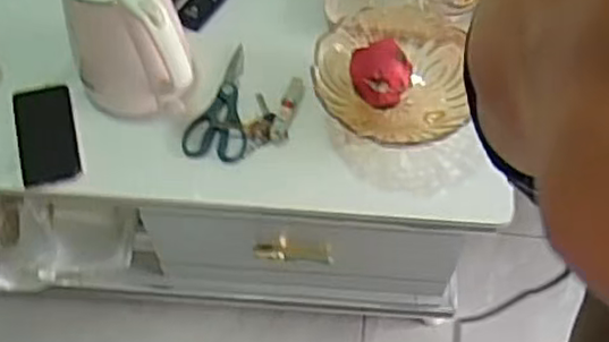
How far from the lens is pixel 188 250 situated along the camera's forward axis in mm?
1255

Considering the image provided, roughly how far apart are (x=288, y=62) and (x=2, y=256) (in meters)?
0.59

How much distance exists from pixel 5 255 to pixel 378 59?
2.399ft

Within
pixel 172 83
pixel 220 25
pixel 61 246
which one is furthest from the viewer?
pixel 61 246

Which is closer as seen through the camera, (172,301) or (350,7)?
(350,7)

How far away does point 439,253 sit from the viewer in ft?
4.06

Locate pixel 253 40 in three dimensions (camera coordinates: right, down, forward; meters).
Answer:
(-0.075, -0.196, 1.164)

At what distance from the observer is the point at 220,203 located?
101.4 cm

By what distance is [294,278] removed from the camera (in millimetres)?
1294

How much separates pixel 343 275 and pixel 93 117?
0.49 metres

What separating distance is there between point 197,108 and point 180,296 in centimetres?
43.3

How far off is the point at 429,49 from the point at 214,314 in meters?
0.65

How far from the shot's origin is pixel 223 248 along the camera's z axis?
4.092ft

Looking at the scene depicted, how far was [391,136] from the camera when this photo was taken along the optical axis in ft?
3.33

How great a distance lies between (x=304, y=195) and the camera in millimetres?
1012

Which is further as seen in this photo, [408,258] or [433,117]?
[408,258]

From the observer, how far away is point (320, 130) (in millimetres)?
1071

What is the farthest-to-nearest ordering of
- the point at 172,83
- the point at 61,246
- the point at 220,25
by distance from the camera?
1. the point at 61,246
2. the point at 220,25
3. the point at 172,83

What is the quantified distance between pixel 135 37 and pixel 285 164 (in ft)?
0.82

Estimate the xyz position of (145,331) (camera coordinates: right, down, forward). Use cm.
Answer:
(-28.8, 29.5, 139.3)

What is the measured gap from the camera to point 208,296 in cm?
134.8

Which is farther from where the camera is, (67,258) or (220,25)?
(67,258)

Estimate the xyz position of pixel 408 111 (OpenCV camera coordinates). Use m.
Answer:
(0.147, -0.083, 1.054)
